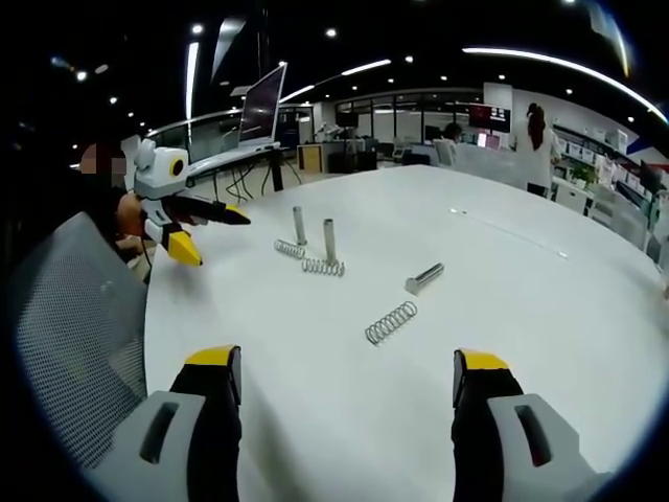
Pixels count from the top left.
How far away from the viewer does point column 476, row 198 sit in millimetres? Answer: ~540 millimeters
How far does the camera sit from point column 421, row 144 in millimetres? Answer: ~4206 millimeters
What is the depth value of point column 365, row 395 in millimetres? Answer: ~134 millimeters
How far from the camera would you say point column 264, row 357 is in millimetres? Answer: ~165 millimeters
depth of point column 447, row 282
In millimetres, please. Answer: ~235 millimeters
What is the distance between the camera and point column 419, row 94 in millimetres? Answer: ~4522 millimeters
